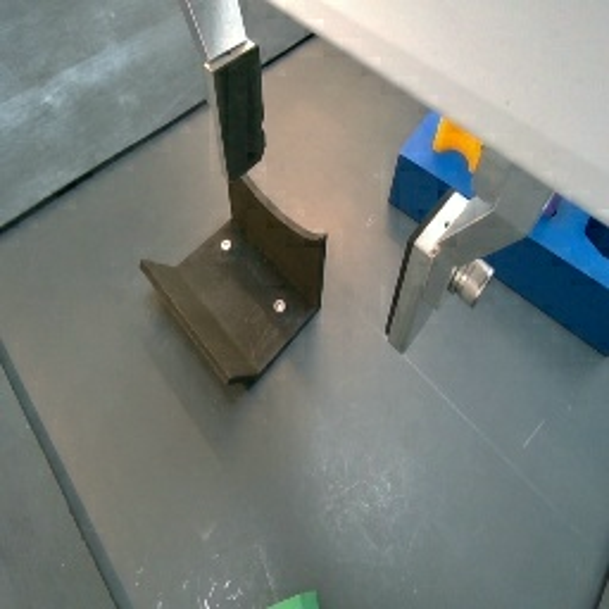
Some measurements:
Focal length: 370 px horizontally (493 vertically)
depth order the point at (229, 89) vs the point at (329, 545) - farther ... The point at (329, 545)
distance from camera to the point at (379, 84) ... 51 cm
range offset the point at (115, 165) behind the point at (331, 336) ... 9 cm
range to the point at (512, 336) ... 33 cm
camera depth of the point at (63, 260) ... 36 cm
